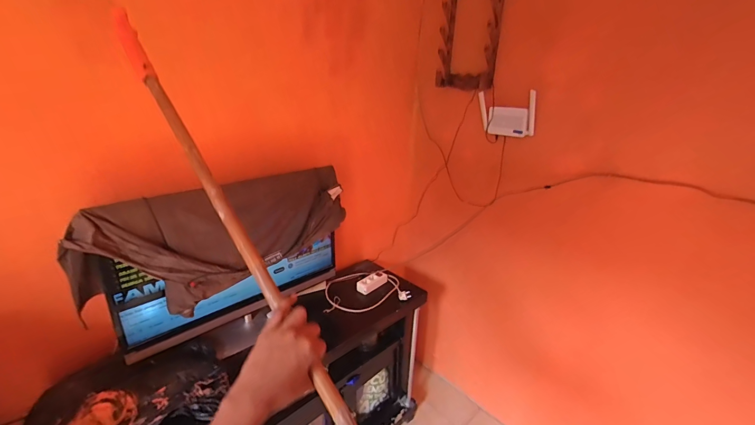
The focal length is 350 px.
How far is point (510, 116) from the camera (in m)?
1.282
